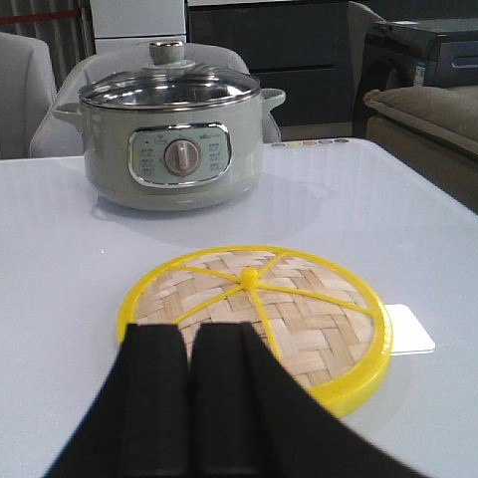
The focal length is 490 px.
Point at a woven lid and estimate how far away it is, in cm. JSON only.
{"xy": [288, 309], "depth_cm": 37.3}
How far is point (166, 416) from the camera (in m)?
0.082
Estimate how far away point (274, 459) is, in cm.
7.1
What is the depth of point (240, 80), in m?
0.635
